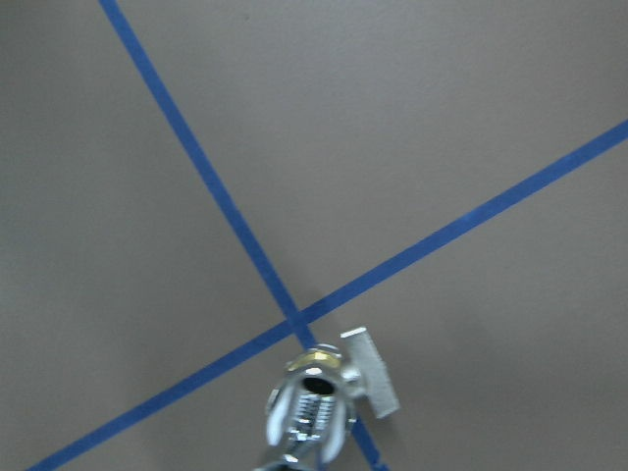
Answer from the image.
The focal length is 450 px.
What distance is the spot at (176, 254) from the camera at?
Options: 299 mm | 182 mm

299 mm

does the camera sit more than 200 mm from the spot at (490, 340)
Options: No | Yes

Yes

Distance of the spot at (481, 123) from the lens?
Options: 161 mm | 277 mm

277 mm

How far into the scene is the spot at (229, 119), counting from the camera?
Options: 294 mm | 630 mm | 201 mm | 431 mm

294 mm

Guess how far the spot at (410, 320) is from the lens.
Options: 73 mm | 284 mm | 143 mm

284 mm

